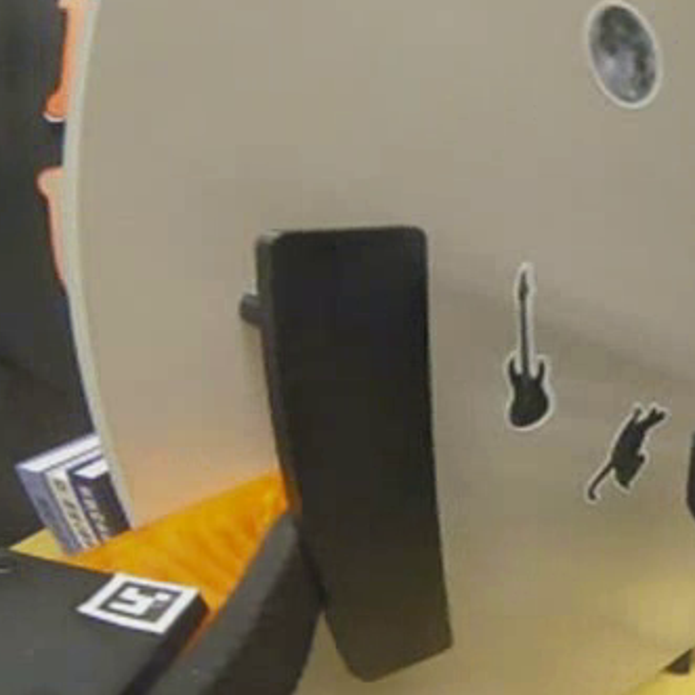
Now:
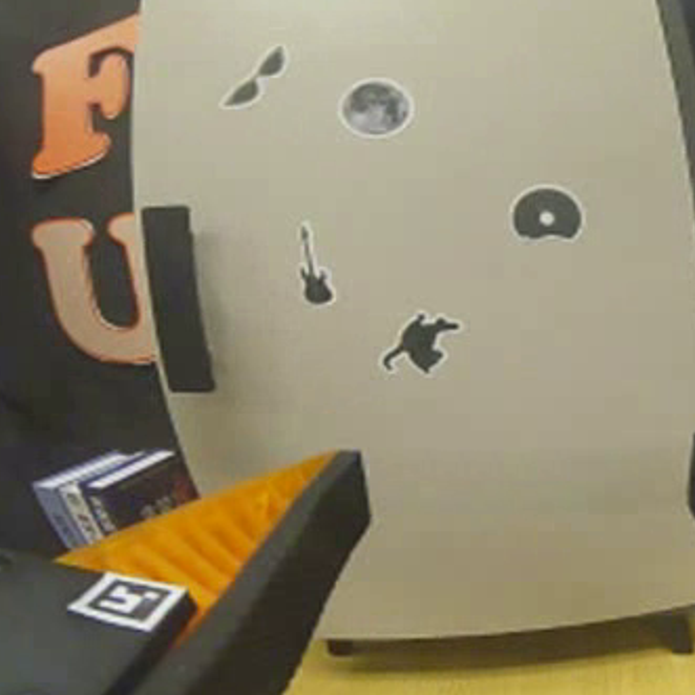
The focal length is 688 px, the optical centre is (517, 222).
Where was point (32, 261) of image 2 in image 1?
[36, 208]
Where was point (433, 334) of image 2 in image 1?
[546, 374]
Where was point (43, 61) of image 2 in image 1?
out of view
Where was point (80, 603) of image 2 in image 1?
on the gripper
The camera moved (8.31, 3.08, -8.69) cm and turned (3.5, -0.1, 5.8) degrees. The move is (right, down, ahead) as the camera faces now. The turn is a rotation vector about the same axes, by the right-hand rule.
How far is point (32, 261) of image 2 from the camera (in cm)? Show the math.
In image 1: (36, 208)
Lens distortion: too large to triangulate
Depth by eye ≈ 98.2 cm
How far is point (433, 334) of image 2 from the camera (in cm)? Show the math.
In image 1: (546, 374)
Lens distortion: too large to triangulate
Depth by eye ≈ 45.0 cm
